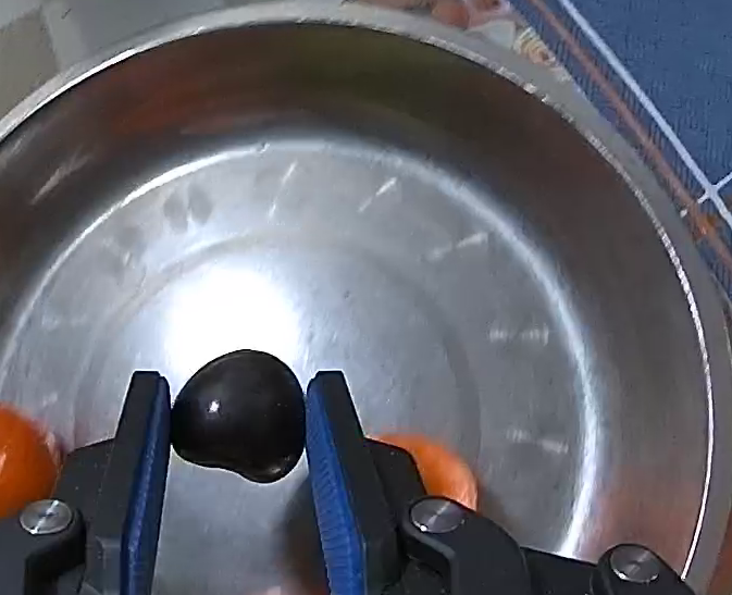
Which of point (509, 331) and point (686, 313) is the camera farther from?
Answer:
point (509, 331)
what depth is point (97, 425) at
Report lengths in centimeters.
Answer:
18.1 cm
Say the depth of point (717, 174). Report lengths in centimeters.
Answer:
19.3 cm
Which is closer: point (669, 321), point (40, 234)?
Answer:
point (669, 321)
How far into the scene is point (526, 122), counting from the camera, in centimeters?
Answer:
17.2 cm
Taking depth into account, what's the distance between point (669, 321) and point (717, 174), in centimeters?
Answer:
7.0 cm
